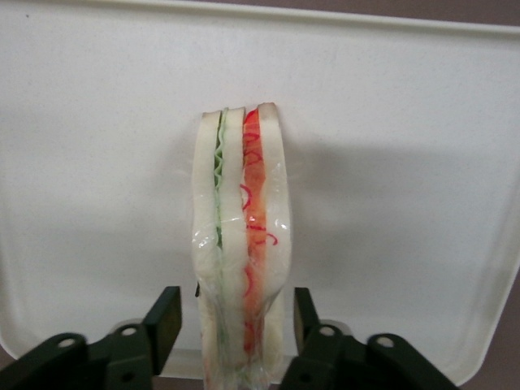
how far the sandwich from gripper fingers 4.3 centimeters
Where's the tray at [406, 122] relative to you, gripper frame, all three ways? 10.3 centimeters right, 9.4 centimeters up and 4.9 centimeters forward
